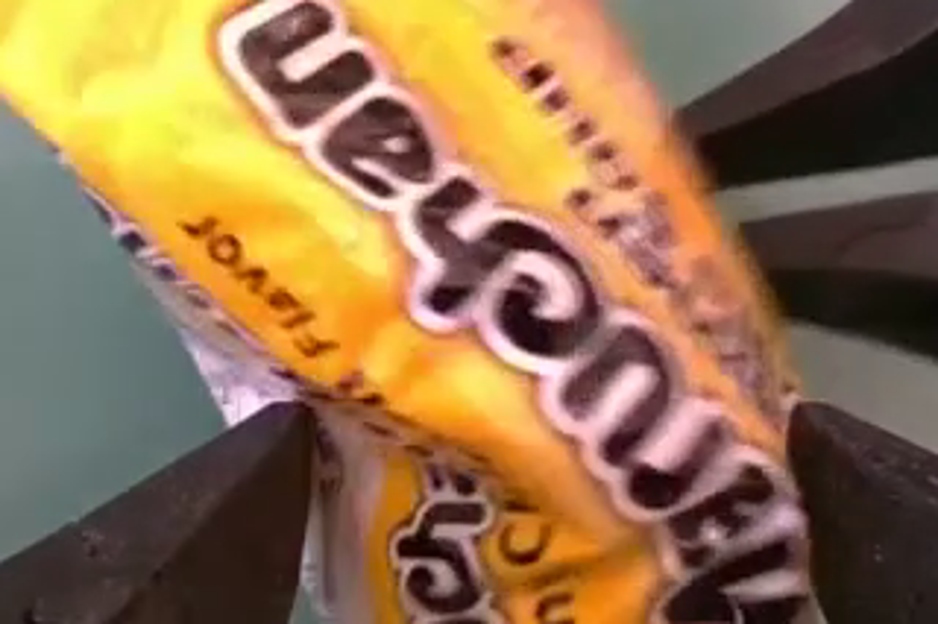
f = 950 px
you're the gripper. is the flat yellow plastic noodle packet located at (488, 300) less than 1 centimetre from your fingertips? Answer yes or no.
no
